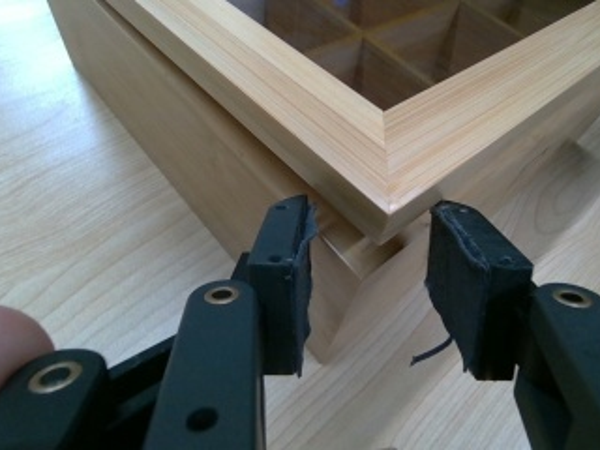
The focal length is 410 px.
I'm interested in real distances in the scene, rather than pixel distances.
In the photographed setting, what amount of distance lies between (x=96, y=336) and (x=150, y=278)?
0.030 m

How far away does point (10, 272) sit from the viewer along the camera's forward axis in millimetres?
174

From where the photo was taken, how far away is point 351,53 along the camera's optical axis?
0.169 m

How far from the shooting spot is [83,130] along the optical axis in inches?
8.75

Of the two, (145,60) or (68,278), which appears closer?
(145,60)

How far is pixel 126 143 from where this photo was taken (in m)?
0.220

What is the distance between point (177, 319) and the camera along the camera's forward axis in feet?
0.553

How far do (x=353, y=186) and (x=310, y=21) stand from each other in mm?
143

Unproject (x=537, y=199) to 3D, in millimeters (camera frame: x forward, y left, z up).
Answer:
(227, -139, 15)

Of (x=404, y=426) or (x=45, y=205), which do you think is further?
(x=45, y=205)

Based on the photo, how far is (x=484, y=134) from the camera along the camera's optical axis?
0.303ft

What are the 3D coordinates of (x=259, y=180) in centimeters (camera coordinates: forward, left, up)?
(11.1, 1.1, 1.2)

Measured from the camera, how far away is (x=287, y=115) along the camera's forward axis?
3.61 inches

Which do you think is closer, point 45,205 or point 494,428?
point 494,428

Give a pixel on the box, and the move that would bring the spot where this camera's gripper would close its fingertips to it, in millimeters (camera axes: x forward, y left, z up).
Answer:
(345,120), offset (-21, 8, 31)

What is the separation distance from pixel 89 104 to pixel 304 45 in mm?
126

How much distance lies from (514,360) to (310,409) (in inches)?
3.98

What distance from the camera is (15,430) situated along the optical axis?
0.049 m
